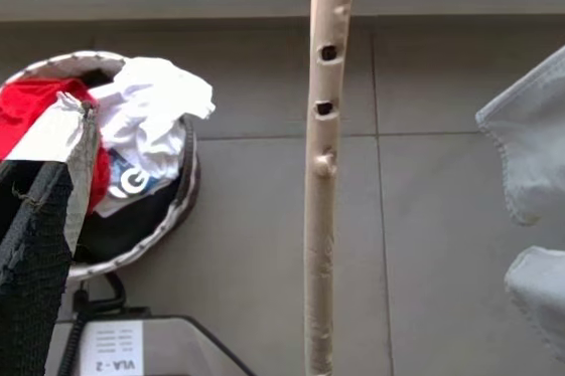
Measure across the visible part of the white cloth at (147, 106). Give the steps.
True size ≈ 16.3 cm
Edge pixels: (121, 155), (172, 63)
Size in pixels = sqrt((172 - 121)^2 + (155 - 63)^2) = 105 px
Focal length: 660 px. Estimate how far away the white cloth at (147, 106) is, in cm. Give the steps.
Distance from the camera = focal length * true size / size in pixels = 660 * 16.3 / 105 = 102.5 cm
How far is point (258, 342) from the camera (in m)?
1.29
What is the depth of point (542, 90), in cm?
76.8
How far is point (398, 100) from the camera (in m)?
1.35
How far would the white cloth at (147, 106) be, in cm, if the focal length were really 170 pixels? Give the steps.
Distance from the camera = focal length * true size / size in pixels = 170 * 16.3 / 105 = 26.4 cm
